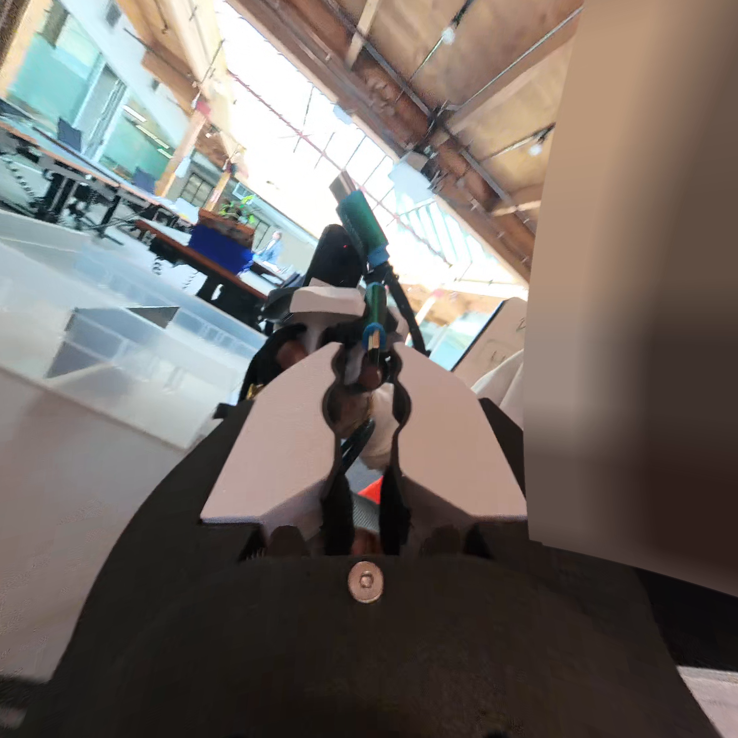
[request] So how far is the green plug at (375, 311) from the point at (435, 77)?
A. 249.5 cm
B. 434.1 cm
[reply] B
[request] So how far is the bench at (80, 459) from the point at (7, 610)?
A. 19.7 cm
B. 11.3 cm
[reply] B
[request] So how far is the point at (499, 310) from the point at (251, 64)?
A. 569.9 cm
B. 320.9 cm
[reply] A
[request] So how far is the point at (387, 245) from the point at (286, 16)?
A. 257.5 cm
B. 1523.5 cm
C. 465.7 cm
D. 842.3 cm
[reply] C
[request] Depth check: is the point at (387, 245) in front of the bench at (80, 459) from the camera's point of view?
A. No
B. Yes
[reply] B
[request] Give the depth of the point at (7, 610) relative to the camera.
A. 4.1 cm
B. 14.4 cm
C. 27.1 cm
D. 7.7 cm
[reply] B
